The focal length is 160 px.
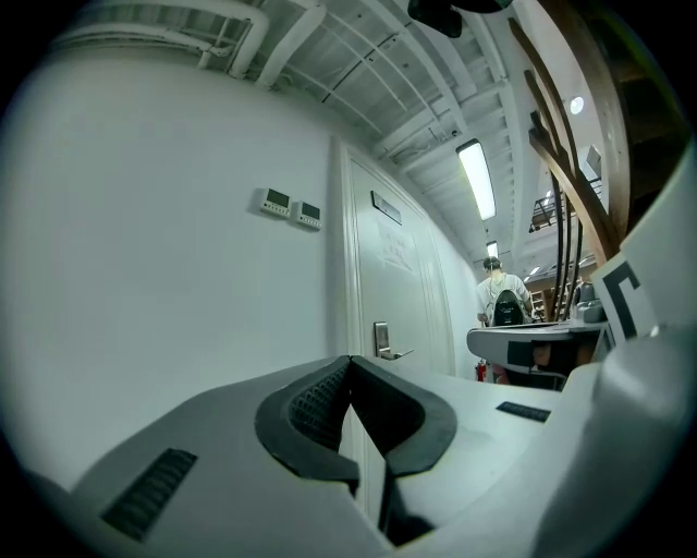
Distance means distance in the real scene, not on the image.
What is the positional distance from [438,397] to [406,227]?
3.906ft

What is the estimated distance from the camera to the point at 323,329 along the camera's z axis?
47.5 cm

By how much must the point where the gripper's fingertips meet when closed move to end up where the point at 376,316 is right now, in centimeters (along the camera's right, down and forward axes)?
(10.5, 10.1, 55.2)

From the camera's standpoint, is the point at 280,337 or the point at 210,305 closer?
the point at 210,305

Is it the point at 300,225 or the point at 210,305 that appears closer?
the point at 210,305

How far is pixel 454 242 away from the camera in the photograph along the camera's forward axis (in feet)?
8.300

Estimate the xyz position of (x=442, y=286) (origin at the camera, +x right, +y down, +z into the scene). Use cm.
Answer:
(85.7, 6.3, 138.1)

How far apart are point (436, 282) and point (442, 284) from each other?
0.562 ft

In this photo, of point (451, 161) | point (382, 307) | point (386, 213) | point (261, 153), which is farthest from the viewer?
point (451, 161)

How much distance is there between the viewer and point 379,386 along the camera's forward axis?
0.250 feet

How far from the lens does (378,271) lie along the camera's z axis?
743 millimetres

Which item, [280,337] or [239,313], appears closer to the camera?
[239,313]

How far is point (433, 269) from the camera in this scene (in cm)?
130.7

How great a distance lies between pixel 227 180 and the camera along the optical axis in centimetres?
36.2

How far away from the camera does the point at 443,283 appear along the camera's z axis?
1.410 metres

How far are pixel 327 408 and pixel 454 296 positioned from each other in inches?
77.18

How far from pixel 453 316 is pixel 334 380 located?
1.760 meters

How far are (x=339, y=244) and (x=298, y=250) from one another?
15.7cm

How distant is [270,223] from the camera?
436 millimetres

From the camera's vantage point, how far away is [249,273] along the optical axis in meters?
0.371

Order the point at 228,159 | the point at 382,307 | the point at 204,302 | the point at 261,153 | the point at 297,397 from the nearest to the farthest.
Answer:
the point at 297,397, the point at 204,302, the point at 228,159, the point at 261,153, the point at 382,307

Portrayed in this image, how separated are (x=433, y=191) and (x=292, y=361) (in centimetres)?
241.3

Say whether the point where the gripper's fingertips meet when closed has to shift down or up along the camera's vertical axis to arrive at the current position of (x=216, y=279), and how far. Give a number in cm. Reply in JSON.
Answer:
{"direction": "up", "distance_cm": 5.2}

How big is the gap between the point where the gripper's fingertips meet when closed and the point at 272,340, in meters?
0.337

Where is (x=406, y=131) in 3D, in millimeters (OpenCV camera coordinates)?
(421, -1073, 918)

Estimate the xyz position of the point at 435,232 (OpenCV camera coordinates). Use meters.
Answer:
(0.951, -0.513, 1.656)

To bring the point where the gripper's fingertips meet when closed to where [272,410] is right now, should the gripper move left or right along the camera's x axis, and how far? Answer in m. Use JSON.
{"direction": "left", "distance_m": 0.037}
